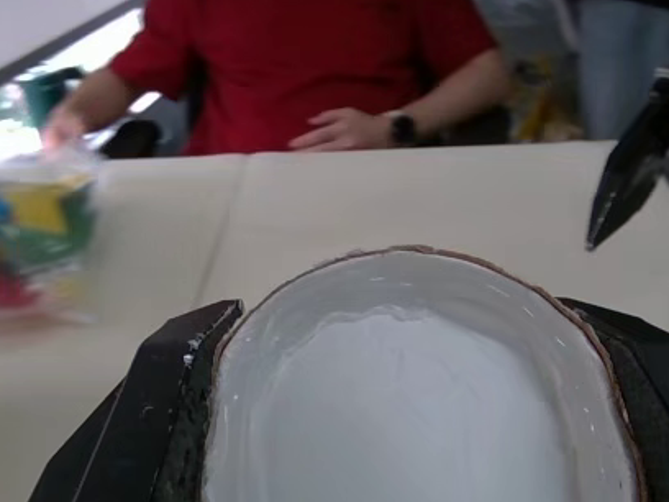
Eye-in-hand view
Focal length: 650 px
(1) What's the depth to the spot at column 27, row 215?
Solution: 0.484m.
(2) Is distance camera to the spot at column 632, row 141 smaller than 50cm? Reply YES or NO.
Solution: YES.
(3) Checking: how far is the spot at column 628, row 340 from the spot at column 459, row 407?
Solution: 0.021m.
